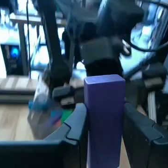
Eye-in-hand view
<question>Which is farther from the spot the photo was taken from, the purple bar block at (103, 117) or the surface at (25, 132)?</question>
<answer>surface at (25, 132)</answer>
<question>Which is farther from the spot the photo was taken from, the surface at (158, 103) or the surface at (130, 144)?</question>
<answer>surface at (158, 103)</answer>
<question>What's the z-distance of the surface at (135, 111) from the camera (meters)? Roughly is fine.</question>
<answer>0.09</answer>
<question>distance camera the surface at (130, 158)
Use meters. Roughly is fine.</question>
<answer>0.08</answer>
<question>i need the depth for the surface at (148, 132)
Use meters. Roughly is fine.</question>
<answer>0.06</answer>
